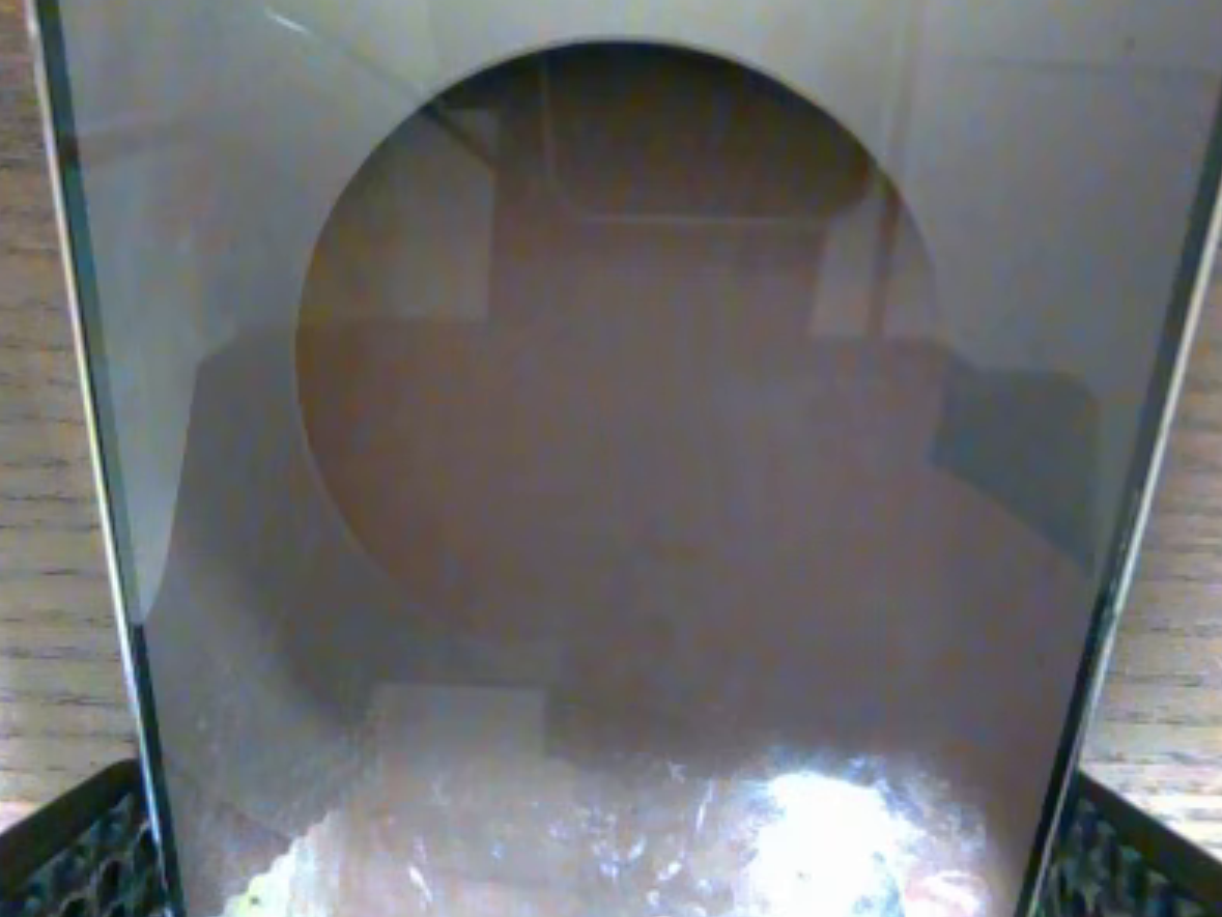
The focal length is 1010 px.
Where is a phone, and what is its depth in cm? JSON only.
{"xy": [638, 237], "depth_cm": 7.5}
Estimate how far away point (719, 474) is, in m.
0.082
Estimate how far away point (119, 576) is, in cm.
8.6
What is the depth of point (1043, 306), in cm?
7.8
